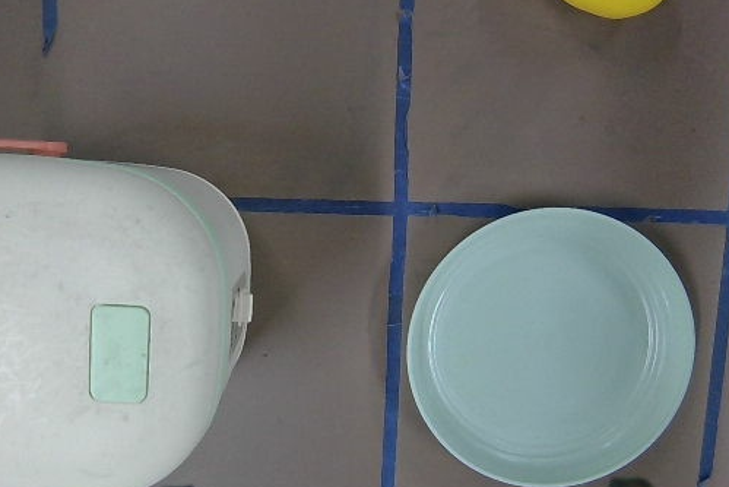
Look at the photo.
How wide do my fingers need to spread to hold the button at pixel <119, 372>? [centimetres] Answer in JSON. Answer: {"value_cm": 2.5}
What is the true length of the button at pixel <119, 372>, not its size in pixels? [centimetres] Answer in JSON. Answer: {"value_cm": 4.4}
